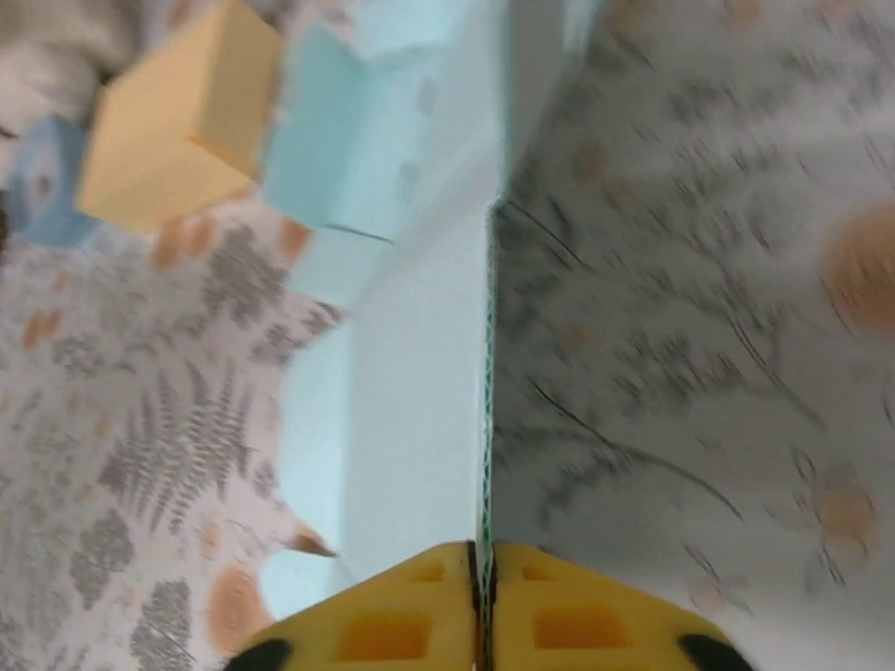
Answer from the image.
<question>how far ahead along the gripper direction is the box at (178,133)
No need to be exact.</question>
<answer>Around 0.27 meters to go.</answer>
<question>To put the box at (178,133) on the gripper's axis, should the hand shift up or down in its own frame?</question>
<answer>You'd move up.</answer>
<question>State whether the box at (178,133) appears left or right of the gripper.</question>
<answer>Left, no doubt.</answer>
